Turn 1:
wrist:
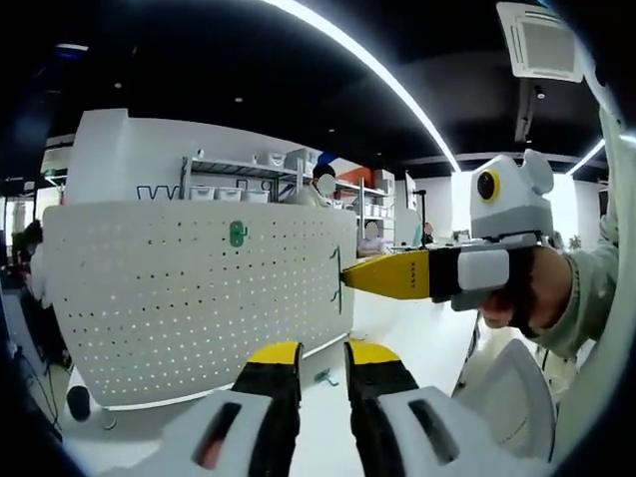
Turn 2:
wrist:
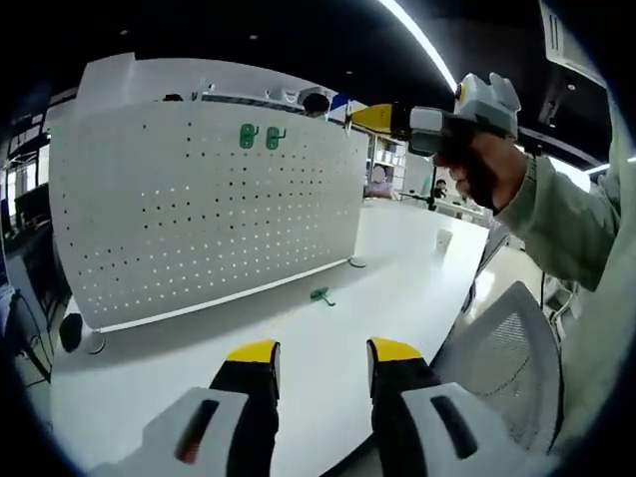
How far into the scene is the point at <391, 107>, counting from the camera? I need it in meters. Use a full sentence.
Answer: The point at <391, 107> appears at a camera distance of 0.17 meters.
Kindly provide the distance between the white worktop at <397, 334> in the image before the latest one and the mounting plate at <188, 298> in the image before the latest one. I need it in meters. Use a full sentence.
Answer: distance from the white worktop at <397, 334> in the image before the latest one to the mounting plate at <188, 298> in the image before the latest one is roughly 0.57 meters
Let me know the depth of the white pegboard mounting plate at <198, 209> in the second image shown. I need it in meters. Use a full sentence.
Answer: The distance from the camera to the white pegboard mounting plate at <198, 209> in the second image shown comes out to 0.30 meters.
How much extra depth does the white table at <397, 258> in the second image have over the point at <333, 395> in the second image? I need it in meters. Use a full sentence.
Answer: The depth of the white table at <397, 258> in the second image exceeds that of the point at <333, 395> in the second image by 0.45 meters.
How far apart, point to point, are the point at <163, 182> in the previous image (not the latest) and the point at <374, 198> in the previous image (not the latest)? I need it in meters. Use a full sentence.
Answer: A straight line from the point at <163, 182> in the previous image (not the latest) to the point at <374, 198> in the previous image (not the latest) would be 4.24 meters long.
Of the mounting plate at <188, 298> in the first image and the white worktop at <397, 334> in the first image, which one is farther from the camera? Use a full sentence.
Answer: Depth comparison of the white worktop at <397, 334> in the first image and the mounting plate at <188, 298> in the first image: the farther is the white worktop.
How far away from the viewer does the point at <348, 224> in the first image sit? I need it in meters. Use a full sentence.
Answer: The camera depth at the point at <348, 224> in the first image is 0.56 meters.
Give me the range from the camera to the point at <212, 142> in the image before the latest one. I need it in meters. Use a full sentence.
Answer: The point at <212, 142> in the image before the latest one lies at roughly 2.47 meters from the camera.
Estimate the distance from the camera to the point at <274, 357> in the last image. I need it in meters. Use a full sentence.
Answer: The camera depth at the point at <274, 357> in the last image is 0.09 meters.
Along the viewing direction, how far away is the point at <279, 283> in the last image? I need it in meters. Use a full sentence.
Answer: The range from the camera to the point at <279, 283> in the last image is 0.47 meters.
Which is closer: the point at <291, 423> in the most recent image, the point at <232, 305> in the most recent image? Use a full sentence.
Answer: From the camera's viewpoint, the closer of the point at <291, 423> in the most recent image and the point at <232, 305> in the most recent image is the point at <291, 423> in the most recent image.
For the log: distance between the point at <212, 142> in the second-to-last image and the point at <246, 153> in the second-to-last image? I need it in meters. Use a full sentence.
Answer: A straight line from the point at <212, 142> in the second-to-last image to the point at <246, 153> in the second-to-last image would be 0.56 meters long.
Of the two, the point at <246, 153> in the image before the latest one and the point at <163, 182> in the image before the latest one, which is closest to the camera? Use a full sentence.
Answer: Between the point at <246, 153> in the image before the latest one and the point at <163, 182> in the image before the latest one, the one that comes first in depth is the point at <163, 182> in the image before the latest one.
